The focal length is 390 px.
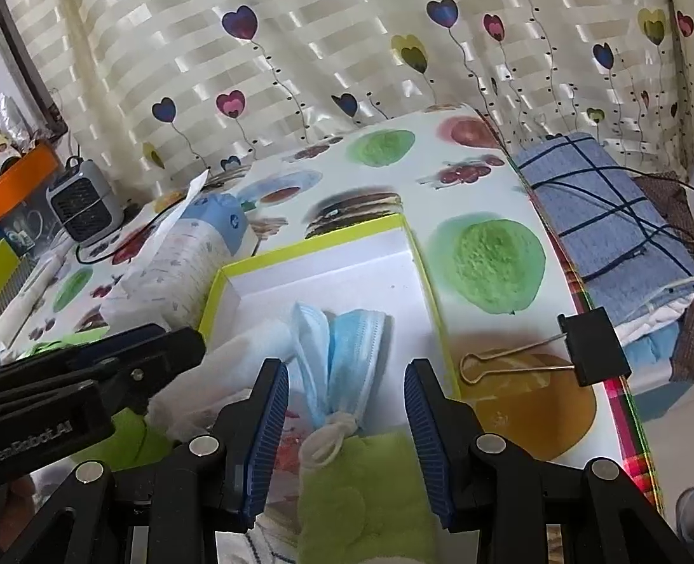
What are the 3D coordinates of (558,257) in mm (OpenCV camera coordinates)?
(146, -16, 242)

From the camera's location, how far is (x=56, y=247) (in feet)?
2.293

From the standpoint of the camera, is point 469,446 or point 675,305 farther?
point 675,305

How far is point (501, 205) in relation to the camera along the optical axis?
0.298 metres

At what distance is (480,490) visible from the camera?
69mm

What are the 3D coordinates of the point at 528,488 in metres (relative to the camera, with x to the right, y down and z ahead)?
(0.036, 0.041, 0.063)

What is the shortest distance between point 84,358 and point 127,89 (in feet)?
2.030

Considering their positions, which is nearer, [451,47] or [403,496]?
[403,496]

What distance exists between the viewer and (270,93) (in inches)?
24.22

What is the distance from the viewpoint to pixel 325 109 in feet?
2.076

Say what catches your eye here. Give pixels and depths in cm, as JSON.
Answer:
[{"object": "binder clip", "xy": [593, 348], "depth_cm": 18.5}, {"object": "knotted blue mask", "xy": [346, 348], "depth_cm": 20.4}, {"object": "green rabbit towel", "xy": [371, 539], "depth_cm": 12.5}]

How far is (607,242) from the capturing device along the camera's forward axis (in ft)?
1.510

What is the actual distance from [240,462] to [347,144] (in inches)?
18.36

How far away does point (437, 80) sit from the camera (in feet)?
1.886

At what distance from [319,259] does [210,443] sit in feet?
0.741

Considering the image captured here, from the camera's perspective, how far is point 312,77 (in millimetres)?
589

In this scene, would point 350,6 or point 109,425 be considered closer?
point 109,425

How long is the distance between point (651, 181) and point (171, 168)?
884 mm
